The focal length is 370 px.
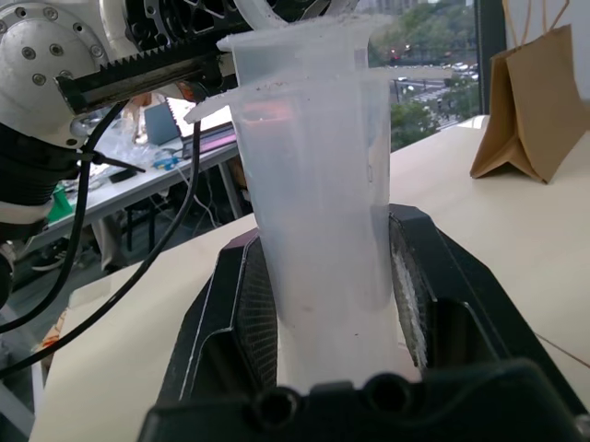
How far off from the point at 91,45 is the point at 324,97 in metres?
0.155

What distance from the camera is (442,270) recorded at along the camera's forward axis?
67 millimetres

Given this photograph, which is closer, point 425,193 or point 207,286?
point 207,286

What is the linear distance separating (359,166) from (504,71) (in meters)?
0.445

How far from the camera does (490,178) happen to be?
498mm

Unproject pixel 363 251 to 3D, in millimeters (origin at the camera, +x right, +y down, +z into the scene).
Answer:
(17, 7, 85)

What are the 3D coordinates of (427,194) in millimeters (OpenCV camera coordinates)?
(186, -36, 492)

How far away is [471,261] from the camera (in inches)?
2.67

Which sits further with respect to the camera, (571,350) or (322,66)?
(571,350)

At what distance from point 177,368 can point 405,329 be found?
48mm

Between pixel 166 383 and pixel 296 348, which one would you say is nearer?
pixel 166 383

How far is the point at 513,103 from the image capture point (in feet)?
1.435

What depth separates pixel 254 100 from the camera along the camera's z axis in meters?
0.074

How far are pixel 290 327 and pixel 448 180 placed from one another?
1.621 ft

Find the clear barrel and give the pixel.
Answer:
(313,184)

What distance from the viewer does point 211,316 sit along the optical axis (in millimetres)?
67

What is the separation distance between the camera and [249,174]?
83 millimetres

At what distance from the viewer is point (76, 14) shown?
0.171 m
